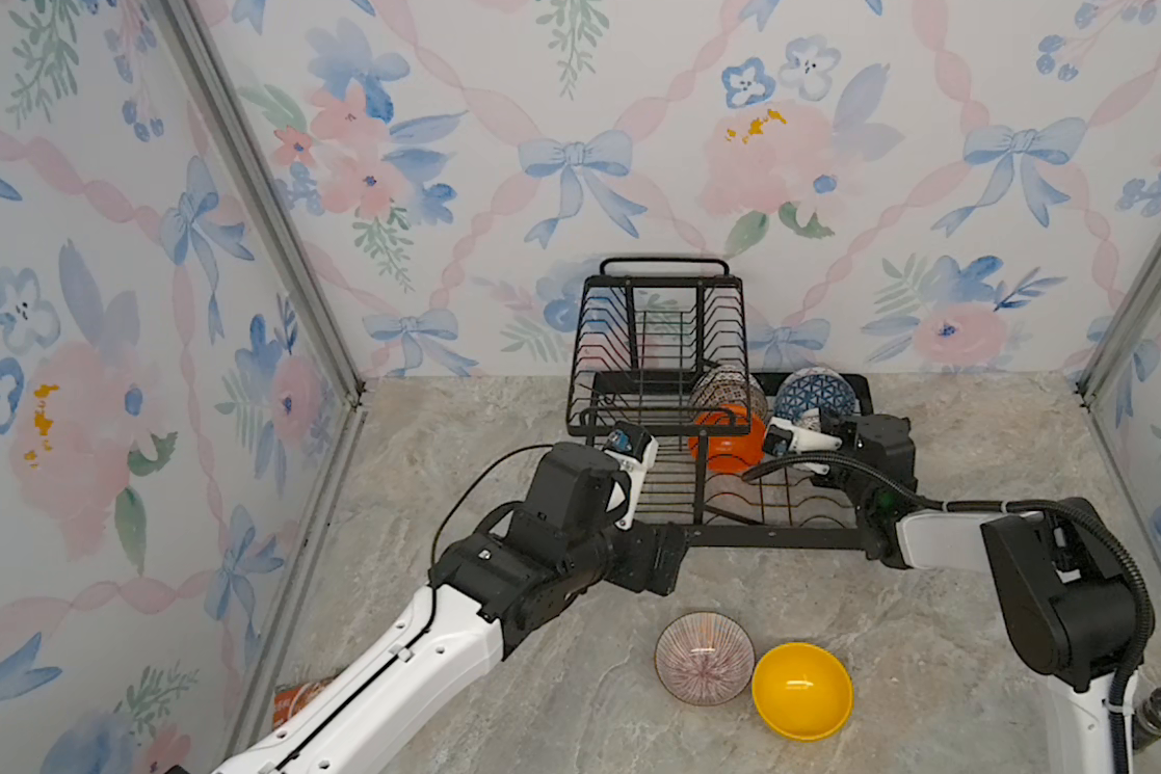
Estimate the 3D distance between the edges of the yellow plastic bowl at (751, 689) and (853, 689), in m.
0.115
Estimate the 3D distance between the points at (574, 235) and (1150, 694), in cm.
88.1
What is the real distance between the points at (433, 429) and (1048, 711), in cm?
89.8
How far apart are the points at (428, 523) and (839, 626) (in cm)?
56.7
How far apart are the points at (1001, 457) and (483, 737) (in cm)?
81.0
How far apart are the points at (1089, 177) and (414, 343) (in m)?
0.982
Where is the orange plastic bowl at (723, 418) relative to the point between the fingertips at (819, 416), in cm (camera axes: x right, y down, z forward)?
-14.4, 1.7, -22.3
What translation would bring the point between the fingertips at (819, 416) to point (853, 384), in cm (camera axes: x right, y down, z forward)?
5.9, -4.8, 5.3
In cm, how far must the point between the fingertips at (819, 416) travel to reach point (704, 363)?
19.0
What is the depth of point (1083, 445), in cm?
116.3
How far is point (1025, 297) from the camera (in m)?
1.150
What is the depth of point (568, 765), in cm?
86.1
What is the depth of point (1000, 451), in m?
1.156
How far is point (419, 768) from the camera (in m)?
0.857
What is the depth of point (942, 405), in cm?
121.4
